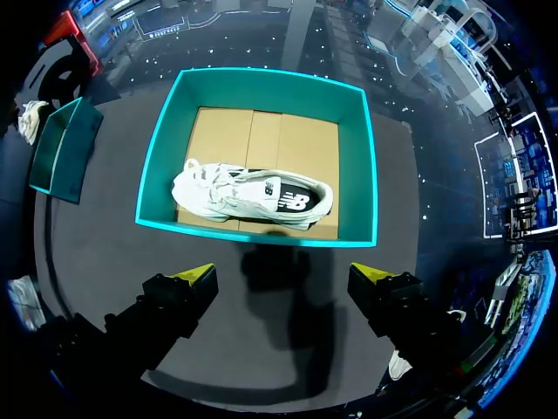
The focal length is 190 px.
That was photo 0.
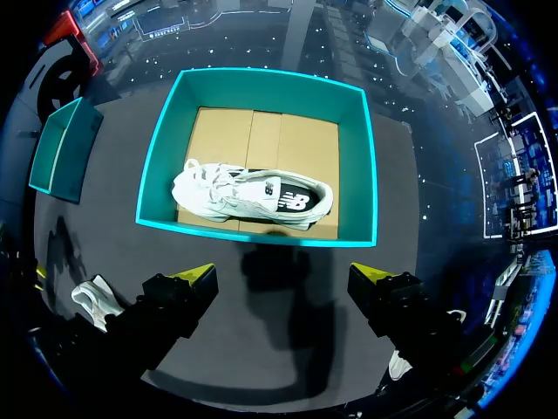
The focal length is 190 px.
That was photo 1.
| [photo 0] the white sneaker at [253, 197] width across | 7.8 cm |
